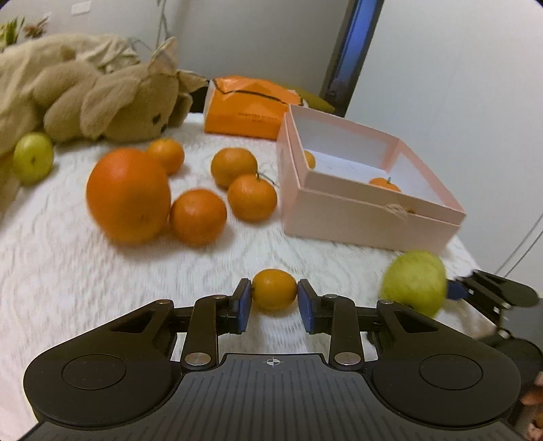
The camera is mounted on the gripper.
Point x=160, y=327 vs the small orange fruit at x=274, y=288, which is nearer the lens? point x=160, y=327
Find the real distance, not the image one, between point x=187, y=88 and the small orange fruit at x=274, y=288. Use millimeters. approximately 307 mm
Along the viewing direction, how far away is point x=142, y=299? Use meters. approximately 0.148 m
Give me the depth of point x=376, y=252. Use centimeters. approximately 24.2 cm
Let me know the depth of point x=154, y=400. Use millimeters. approximately 43 mm
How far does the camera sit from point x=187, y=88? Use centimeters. approximately 30.8 cm
